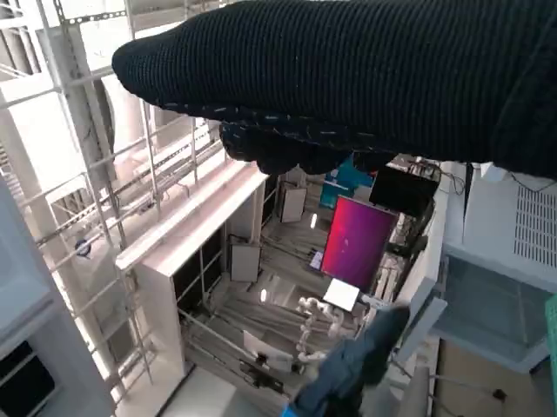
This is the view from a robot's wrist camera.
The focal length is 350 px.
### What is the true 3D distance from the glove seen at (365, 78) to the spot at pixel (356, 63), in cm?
That's roughly 0.3cm.

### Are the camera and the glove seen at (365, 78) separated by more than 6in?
no

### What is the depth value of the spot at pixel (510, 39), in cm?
Roughly 5.7cm from the viewpoint.

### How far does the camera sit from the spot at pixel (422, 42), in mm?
The spot at pixel (422, 42) sits about 64mm away.

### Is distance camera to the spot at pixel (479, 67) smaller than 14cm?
yes

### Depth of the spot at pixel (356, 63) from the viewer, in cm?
Roughly 6.9cm.

